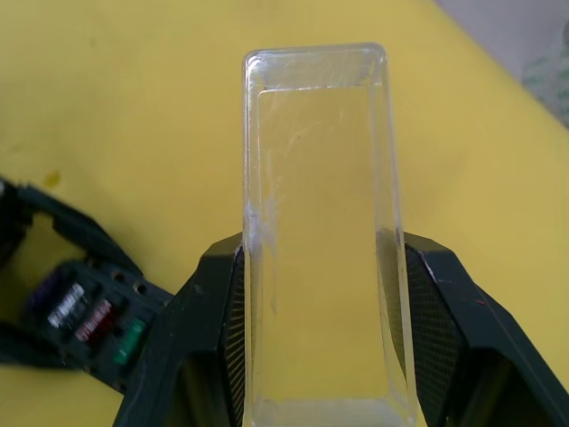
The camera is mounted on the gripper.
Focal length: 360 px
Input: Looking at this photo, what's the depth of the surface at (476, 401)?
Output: 6.0 cm.
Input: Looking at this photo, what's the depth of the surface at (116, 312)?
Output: 16.6 cm.
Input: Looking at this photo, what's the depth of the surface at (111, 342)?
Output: 16.1 cm.
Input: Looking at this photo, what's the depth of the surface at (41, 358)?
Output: 17.1 cm.
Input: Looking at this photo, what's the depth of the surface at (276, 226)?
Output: 9.5 cm.
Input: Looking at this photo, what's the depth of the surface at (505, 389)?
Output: 5.7 cm.
